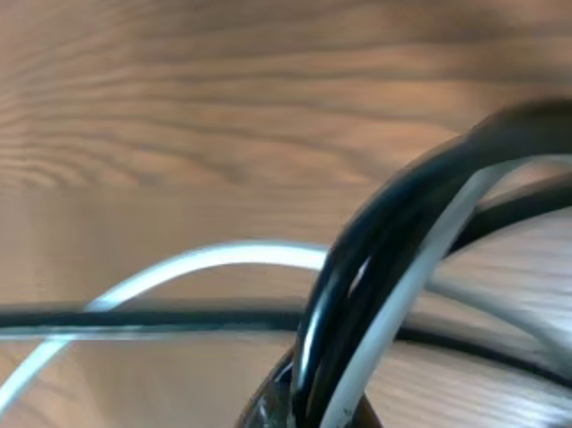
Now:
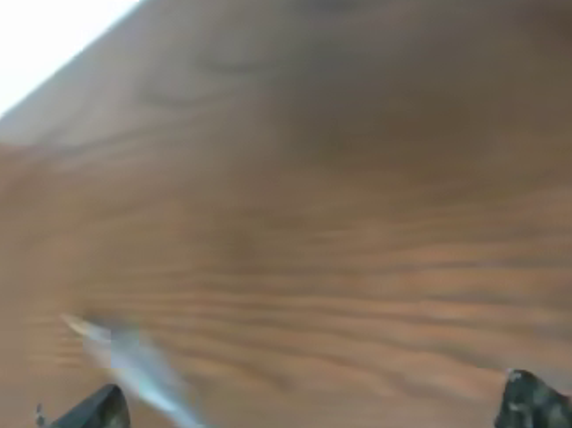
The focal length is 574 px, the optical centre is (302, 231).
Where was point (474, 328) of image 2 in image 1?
[470, 82]
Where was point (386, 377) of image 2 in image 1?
[352, 160]
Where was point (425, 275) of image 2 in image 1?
[402, 8]
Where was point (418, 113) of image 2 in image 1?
out of view
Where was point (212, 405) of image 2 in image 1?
[163, 205]
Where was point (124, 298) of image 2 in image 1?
[63, 85]
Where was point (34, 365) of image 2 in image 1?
out of view
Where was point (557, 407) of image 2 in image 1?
on the gripper
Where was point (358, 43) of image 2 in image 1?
out of view
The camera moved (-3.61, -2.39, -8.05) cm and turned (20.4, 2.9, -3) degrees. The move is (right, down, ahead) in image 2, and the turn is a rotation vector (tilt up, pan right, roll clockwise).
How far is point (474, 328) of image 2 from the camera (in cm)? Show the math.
In image 1: (470, 82)
Lens distortion: small
With the camera's turn undone = (470, 82) rotated by (-20.4, -2.9, 3) degrees = (437, 298)
Disparity in x = 437 - 474 = -37 px
Pixels from centre = 437 - 302 = 135 px
Depth = (focal length * move right - pixels from centre * move ahead) / disparity = (574 * (-3.61) - 135 * (-8.05)) / (-37) = (-2072.14 - (-1086.75)) / (-37) = -985.39 / (-37) = 26.6 cm
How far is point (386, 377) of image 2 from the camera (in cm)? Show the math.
In image 1: (352, 160)
Lens distortion: small
With the camera's turn undone = (352, 160) rotated by (-20.4, -2.9, 3) degrees = (321, 369)
Disparity in x = 321 - 386 = -65 px
Pixels from centre = 321 - 302 = 19 px
Depth = (focal length * move right - pixels from centre * move ahead) / disparity = (574 * (-3.61) - 19 * (-8.05)) / (-65) = (-2072.14 - (-152.95)) / (-65) = -1919.19 / (-65) = 29.5 cm
